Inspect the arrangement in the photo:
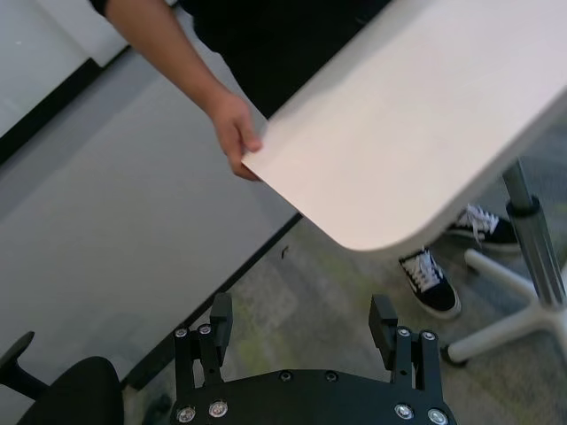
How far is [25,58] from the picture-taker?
3.459 feet

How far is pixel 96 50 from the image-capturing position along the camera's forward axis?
3.654ft

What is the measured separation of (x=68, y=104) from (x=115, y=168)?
0.836 ft

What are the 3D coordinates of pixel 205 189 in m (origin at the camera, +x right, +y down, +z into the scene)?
(-0.308, -0.113, 1.457)

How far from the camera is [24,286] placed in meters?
1.31

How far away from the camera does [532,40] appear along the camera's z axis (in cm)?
27.7

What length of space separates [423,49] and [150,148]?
3.691 feet

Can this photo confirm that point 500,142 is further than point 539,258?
No

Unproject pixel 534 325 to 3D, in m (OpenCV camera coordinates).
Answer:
(0.568, 0.243, 0.766)

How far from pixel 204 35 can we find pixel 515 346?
0.98m

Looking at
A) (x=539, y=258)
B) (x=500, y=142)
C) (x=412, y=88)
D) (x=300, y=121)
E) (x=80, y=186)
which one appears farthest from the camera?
(x=80, y=186)

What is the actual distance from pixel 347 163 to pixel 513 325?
717 millimetres

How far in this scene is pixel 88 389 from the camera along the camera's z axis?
3.439 ft

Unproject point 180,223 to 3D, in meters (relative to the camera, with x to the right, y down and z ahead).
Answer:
(-0.419, 0.031, 1.470)

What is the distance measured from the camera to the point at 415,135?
0.29 meters

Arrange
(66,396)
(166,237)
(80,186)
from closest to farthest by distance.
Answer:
(66,396), (80,186), (166,237)

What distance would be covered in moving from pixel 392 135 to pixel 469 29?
15.6 cm

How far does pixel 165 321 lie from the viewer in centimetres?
162.7

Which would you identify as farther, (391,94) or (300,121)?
(300,121)

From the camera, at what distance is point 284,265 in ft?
5.04

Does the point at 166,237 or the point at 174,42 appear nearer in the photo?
the point at 174,42

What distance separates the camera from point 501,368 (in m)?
0.82

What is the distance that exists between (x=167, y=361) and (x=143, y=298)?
0.32 meters
